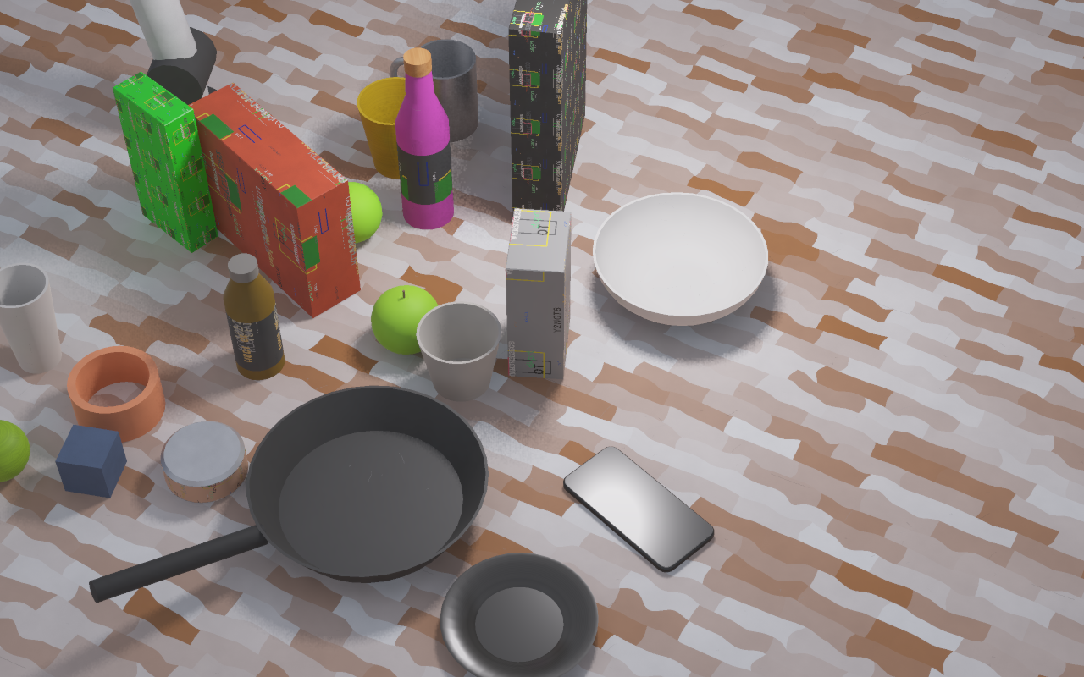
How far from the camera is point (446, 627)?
1.655 metres

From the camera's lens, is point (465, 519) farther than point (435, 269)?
No

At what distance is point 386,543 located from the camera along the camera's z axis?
5.684ft

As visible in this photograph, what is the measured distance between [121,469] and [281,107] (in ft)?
1.926

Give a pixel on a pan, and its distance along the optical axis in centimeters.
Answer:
[348, 491], 177.7 centimeters

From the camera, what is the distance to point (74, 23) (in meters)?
2.306

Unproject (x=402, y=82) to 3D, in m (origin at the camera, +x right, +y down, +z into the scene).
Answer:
(-0.165, -0.304, 2.078)

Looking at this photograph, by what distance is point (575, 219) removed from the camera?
2050 mm

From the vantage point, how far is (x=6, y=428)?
1.767m

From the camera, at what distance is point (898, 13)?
2311 mm

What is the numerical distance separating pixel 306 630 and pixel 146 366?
14.03 inches

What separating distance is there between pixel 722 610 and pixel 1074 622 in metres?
0.335

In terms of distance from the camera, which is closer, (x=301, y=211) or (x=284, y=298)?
(x=301, y=211)

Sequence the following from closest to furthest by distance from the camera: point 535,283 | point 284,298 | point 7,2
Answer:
point 535,283
point 284,298
point 7,2

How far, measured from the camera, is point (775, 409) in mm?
1853

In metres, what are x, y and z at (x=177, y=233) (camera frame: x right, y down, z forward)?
(-0.419, -0.120, 2.013)

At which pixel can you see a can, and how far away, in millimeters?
(204, 461), 1764 millimeters

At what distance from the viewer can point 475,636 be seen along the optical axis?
1.658 m

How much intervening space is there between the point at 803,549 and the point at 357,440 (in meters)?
0.470
